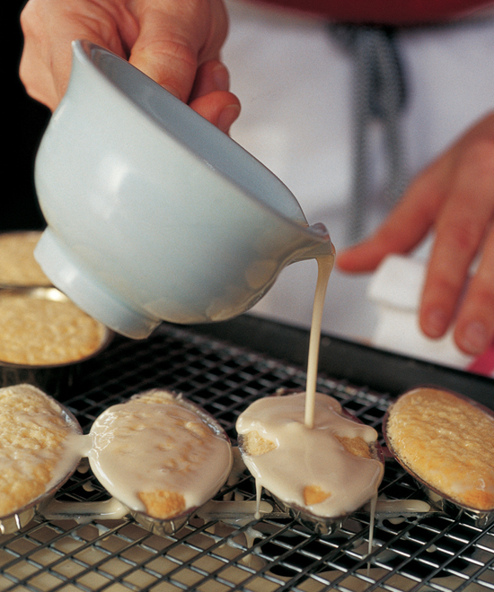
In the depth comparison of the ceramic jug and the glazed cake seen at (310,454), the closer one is the ceramic jug.
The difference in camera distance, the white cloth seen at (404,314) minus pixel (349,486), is 8.4 inches.
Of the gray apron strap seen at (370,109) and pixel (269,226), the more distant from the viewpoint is the gray apron strap seen at (370,109).
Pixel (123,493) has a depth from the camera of 16.5 inches.
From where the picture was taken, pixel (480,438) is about 18.8 inches away.
